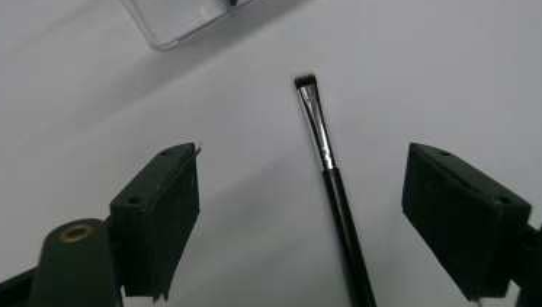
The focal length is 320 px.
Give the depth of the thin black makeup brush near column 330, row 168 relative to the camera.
around 135 mm
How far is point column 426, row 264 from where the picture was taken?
around 125 mm
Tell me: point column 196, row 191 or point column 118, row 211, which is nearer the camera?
point column 118, row 211
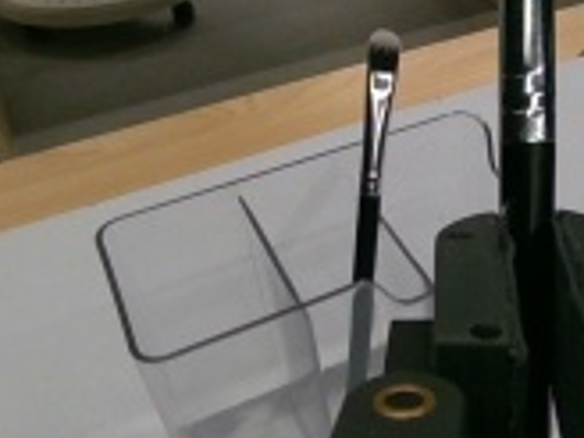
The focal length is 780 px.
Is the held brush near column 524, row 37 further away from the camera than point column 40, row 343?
no
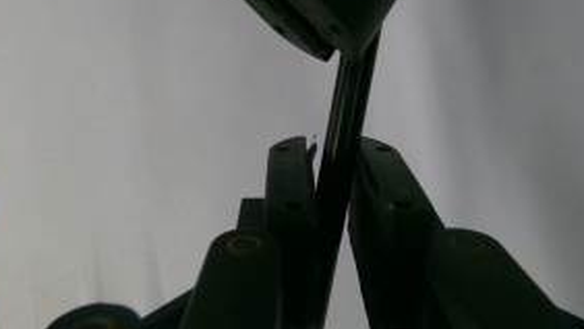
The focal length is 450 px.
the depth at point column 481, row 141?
around 150 mm
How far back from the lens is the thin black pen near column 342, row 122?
around 83 mm
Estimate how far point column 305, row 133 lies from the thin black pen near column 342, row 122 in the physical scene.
around 106 mm
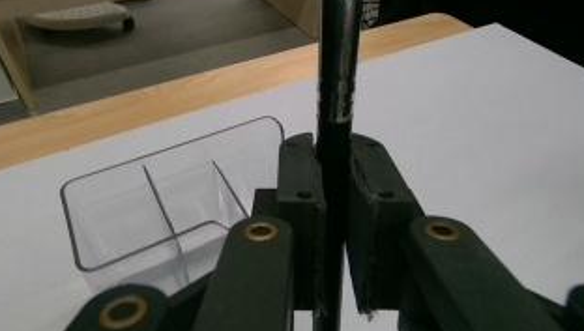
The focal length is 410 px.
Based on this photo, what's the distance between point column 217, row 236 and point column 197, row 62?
around 1521 mm
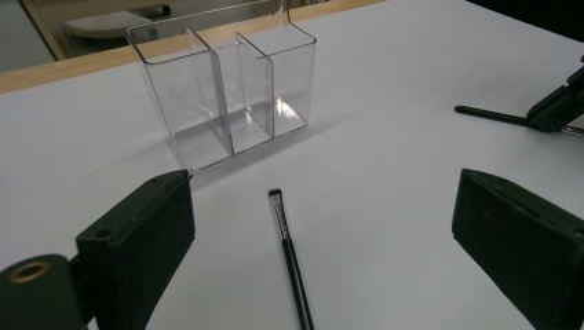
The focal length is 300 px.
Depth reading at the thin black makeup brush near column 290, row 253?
around 201 mm
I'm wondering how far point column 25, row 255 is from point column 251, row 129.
around 179 mm
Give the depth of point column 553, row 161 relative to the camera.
around 274 mm
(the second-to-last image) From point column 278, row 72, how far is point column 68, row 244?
around 316 mm
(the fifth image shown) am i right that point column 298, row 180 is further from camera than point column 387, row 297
yes
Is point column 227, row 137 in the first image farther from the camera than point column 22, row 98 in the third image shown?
no
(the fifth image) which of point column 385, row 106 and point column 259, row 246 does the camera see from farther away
point column 385, row 106
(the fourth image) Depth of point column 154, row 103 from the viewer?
around 459 mm
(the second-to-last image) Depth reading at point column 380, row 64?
around 502 mm
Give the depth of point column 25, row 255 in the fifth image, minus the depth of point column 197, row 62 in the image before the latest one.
-1423 mm
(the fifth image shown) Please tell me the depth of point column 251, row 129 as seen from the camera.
around 256 mm
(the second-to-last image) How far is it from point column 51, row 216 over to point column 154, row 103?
around 181 mm
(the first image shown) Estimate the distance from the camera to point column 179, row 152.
around 91 mm
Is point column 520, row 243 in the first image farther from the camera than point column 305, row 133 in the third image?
no
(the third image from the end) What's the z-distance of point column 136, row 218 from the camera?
around 259 mm
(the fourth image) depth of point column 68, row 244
around 303 mm
